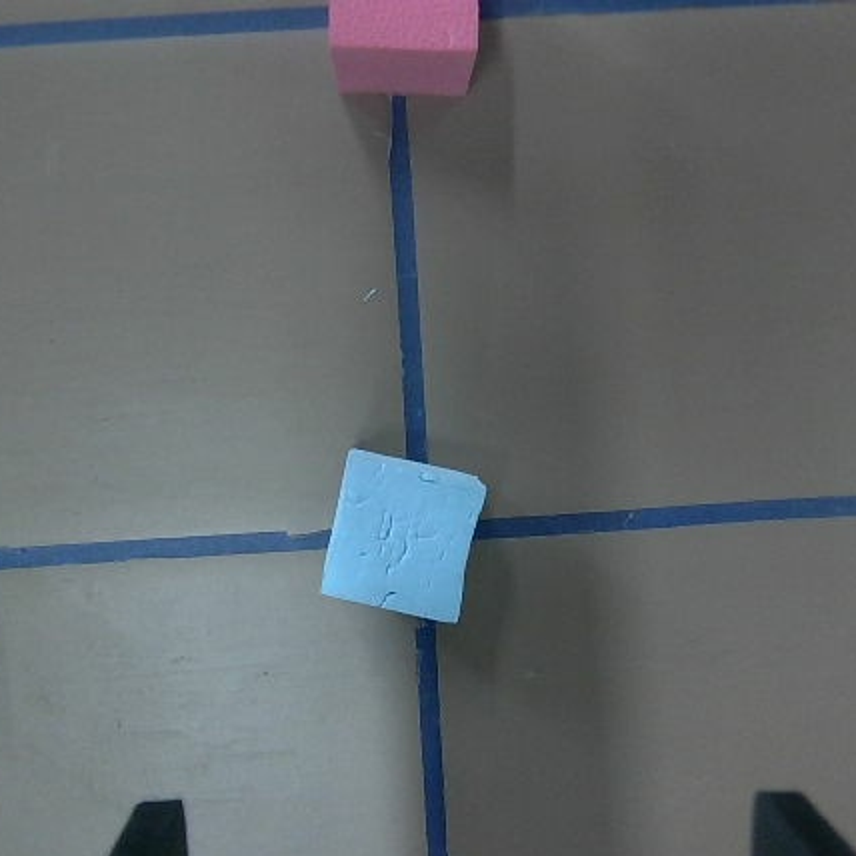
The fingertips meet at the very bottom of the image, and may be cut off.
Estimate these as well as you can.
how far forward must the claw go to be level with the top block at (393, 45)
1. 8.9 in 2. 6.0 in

1.

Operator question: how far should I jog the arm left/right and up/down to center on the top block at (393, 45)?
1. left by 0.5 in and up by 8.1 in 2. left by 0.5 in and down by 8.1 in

1.

